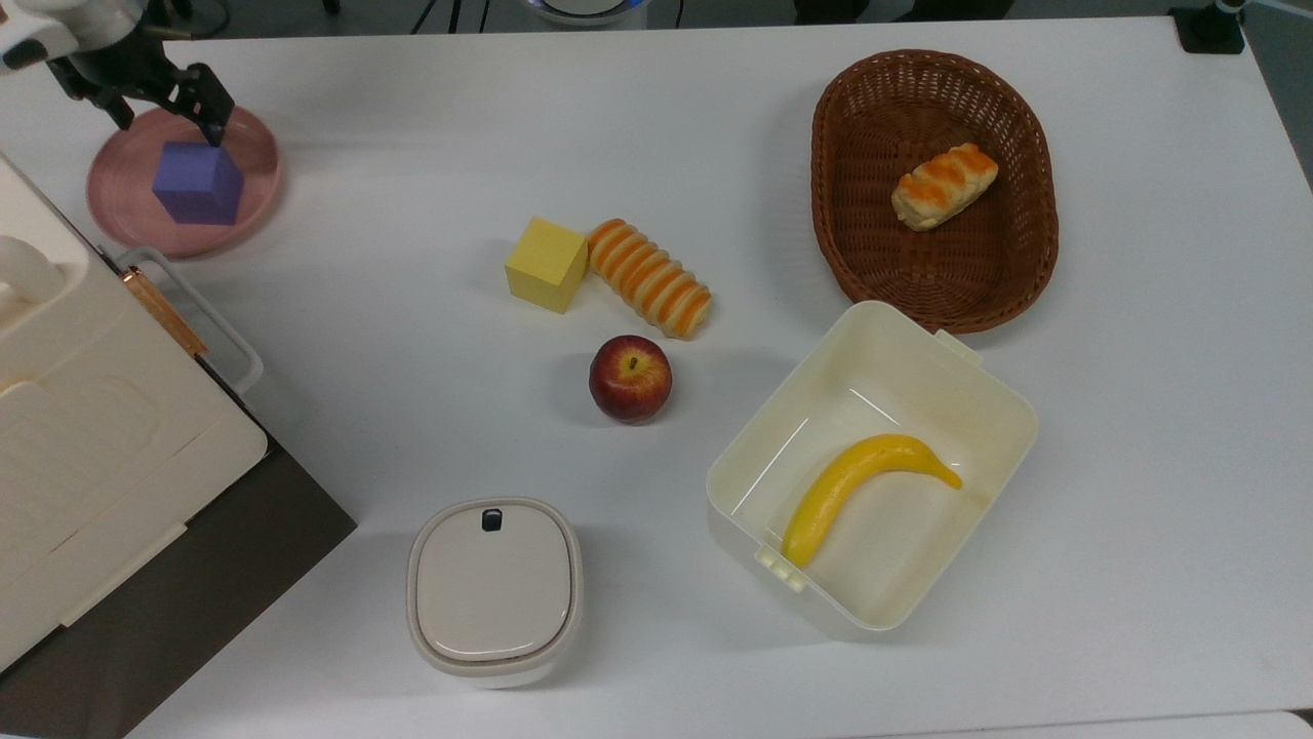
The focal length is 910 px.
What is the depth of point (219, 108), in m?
0.86
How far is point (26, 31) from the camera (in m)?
0.70
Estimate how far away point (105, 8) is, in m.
0.71
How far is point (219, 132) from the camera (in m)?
0.89
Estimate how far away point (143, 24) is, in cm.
76.9
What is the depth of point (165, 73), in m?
0.81
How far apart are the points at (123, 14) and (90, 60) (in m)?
0.06
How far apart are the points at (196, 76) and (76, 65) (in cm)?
9.1
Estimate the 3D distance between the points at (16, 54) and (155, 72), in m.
0.11
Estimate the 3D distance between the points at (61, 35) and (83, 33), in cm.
1.5
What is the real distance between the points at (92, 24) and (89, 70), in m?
0.07
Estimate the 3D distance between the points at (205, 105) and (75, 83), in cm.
12.4
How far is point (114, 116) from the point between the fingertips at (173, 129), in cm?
5.1
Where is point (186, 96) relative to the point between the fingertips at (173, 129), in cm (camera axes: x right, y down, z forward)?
4.4, -1.4, -6.1
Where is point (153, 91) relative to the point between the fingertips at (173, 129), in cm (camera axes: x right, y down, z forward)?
2.6, -1.2, -8.5
